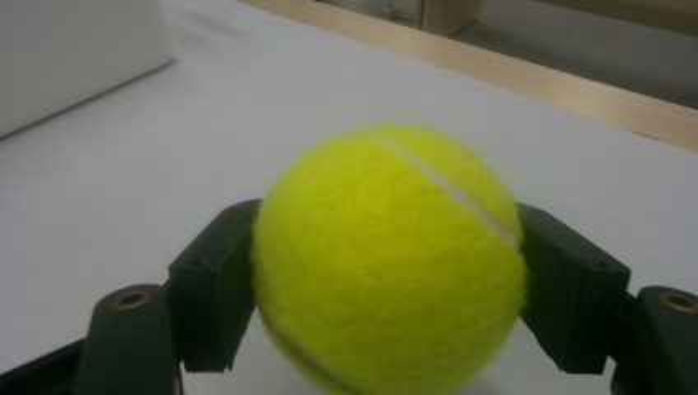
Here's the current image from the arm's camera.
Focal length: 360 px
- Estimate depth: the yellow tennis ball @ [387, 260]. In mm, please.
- 67 mm.
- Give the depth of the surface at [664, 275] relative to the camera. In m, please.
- 0.165 m.
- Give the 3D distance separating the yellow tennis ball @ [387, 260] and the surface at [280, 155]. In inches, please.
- 6.7 in.
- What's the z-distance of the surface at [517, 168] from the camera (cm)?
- 21.4 cm.
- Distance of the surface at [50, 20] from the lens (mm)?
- 228 mm.
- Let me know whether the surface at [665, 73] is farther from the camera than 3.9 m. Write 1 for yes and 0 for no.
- 0
